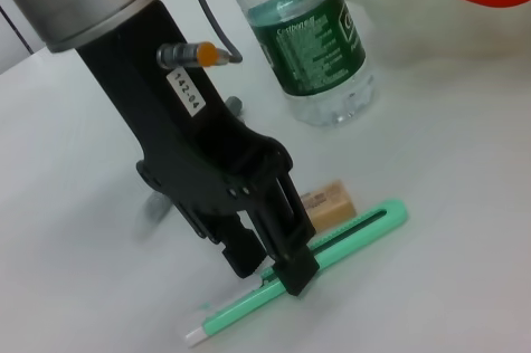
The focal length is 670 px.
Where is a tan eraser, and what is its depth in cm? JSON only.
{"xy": [329, 208], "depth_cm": 35.5}
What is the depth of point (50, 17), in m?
0.25
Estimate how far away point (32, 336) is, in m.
0.40
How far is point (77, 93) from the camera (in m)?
0.67
